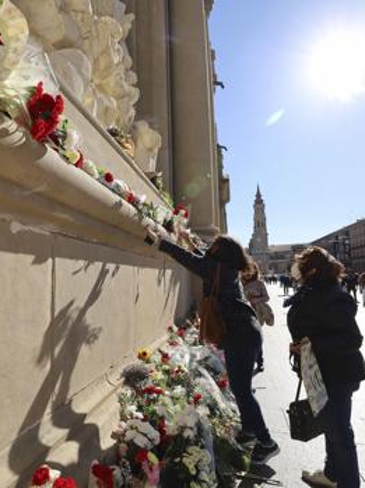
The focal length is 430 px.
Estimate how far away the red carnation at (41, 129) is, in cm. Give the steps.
Edges: (33, 121), (54, 130)
True size ≈ 9.8 cm
Size in the image = √((54 − 33)² + (130 − 121)²) = 23 px
Distance from the camera = focal length × true size / size in the image = 430 × 9.8 / 23 = 183.2 cm
